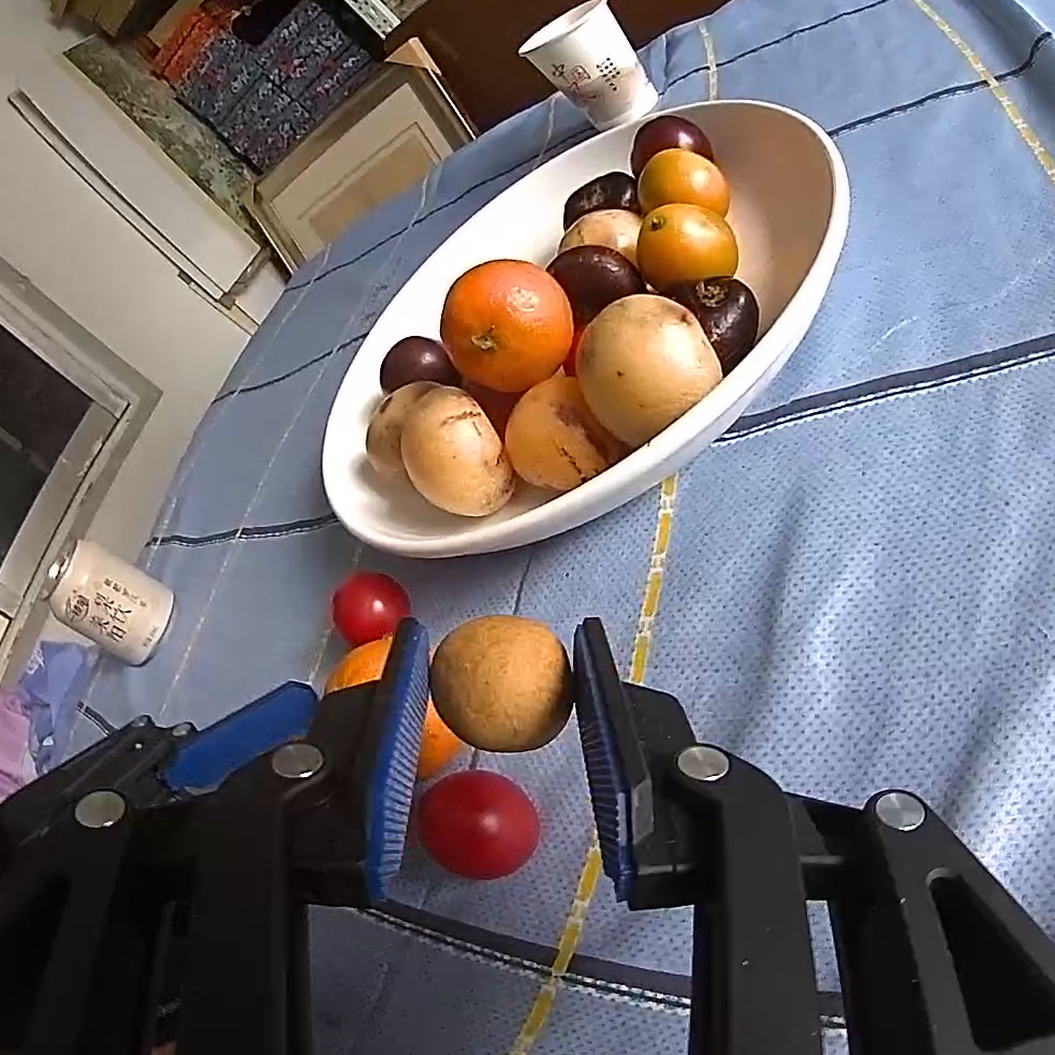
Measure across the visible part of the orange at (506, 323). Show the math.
Physical size ≈ 4.4 cm
Edges: (506, 260), (506, 392)
Apparent size = 392 − 260 = 132 px
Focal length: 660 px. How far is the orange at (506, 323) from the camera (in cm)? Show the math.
Depth = focal length × physical size ÷ apparent size = 660 × 4.4 ÷ 132 = 22.0 cm
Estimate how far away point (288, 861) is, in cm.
6.1
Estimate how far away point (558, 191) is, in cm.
35.0
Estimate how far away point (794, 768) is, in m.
0.132
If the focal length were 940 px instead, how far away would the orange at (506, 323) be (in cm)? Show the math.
Depth = focal length × physical size ÷ apparent size = 940 × 4.4 ÷ 132 = 31.3 cm
